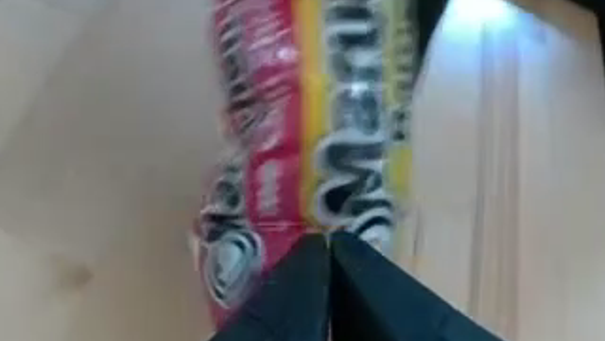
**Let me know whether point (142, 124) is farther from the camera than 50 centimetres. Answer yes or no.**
No.

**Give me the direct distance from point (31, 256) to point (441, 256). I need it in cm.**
Around 16.6 centimetres, point to point.

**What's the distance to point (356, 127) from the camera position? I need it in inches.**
Roughly 4.5 inches.

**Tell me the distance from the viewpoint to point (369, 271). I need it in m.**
Point (369, 271) sits about 0.089 metres away.

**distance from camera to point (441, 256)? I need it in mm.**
Approximately 270 millimetres.

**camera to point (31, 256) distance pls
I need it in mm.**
About 198 millimetres.

